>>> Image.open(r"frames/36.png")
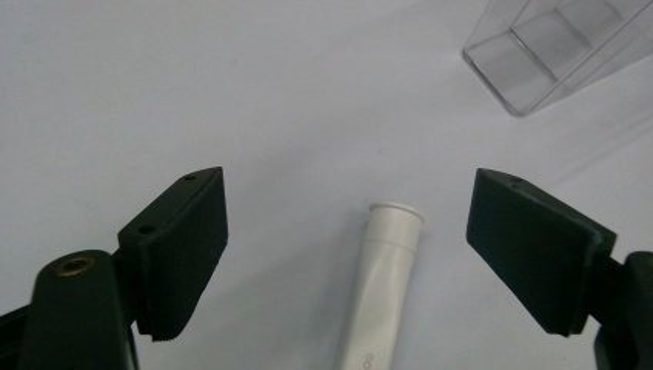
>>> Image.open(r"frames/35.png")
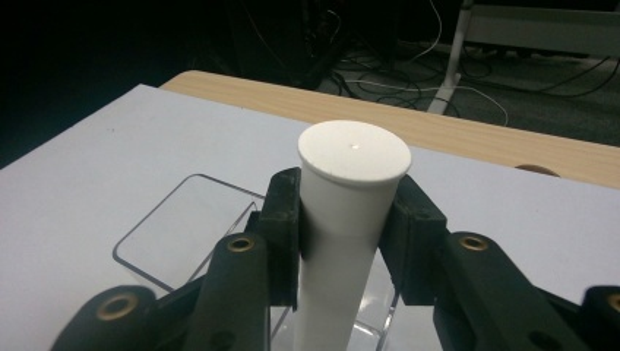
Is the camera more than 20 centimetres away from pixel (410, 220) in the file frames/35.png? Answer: No.
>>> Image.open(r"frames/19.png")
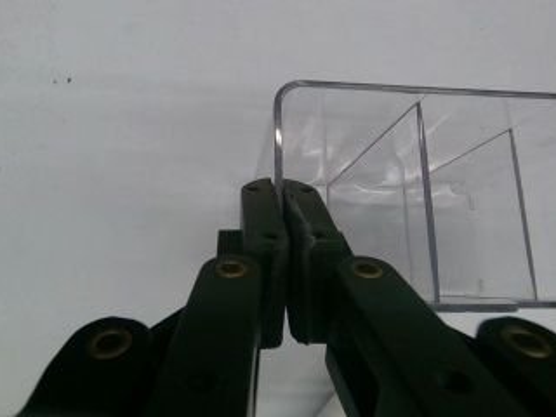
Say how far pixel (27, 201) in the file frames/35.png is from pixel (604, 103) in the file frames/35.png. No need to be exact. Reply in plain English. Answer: I get 185 centimetres.
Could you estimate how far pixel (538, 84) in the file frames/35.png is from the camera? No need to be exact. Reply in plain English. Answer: Approximately 147 centimetres.
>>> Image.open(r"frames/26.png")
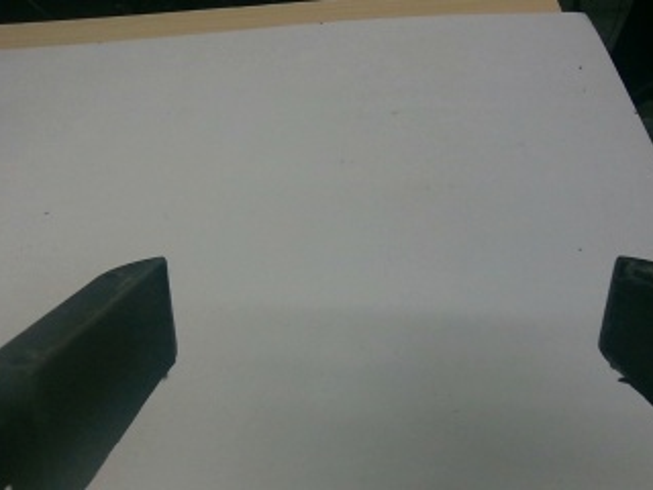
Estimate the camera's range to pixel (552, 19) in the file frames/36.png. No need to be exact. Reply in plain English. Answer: 23 centimetres, roughly.
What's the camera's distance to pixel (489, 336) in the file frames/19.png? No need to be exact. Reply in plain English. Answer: 6 centimetres.
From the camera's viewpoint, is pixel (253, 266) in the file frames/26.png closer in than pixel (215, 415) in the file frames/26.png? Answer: No.
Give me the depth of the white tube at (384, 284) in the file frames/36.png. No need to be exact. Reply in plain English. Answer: Its depth is about 14 centimetres.
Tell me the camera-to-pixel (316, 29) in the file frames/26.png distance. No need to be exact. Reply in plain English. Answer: I'd estimate 35 centimetres.
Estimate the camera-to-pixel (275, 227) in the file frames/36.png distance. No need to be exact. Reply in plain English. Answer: 17 centimetres or so.
